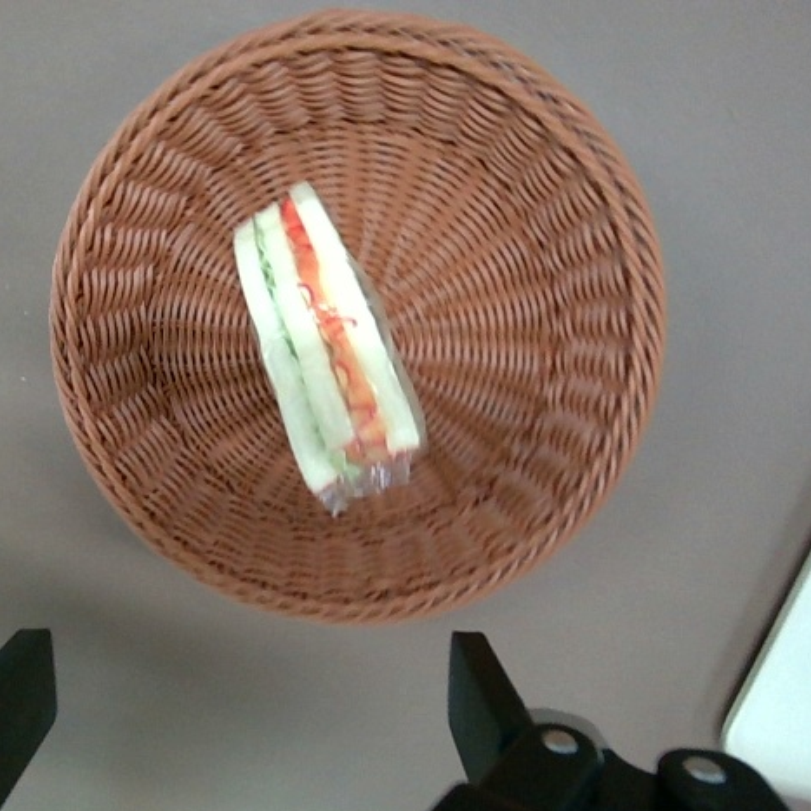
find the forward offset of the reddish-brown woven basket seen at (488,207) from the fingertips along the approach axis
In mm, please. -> 199
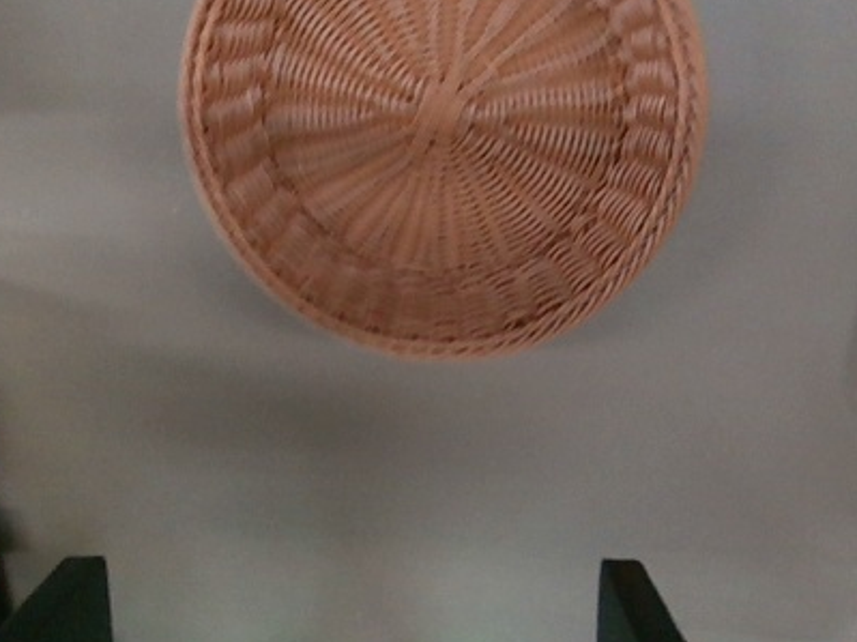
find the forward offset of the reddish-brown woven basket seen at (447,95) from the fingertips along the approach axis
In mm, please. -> 362
